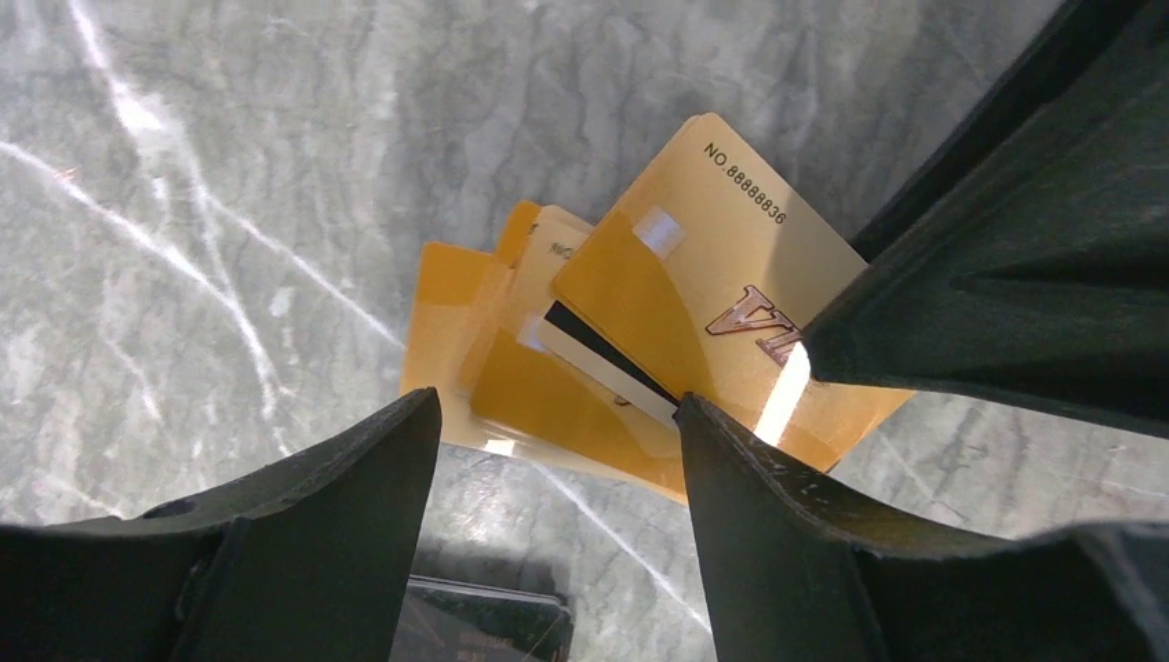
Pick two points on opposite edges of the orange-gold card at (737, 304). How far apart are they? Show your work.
True span ≈ 8.6 cm
Edge pixels: (624, 194), (867, 431)
Span in the image = sqrt((867 - 624)^2 + (431 - 194)^2) = 339 px
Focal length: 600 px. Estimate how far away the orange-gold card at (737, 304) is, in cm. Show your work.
Depth = focal length * true span / span in the image = 600 * 8.6 / 339 = 15.2 cm
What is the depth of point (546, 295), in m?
0.147
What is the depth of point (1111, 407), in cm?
9.5
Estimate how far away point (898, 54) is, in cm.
14.1
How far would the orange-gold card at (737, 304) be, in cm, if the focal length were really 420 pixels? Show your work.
Depth = focal length * true span / span in the image = 420 * 8.6 / 339 = 10.7 cm
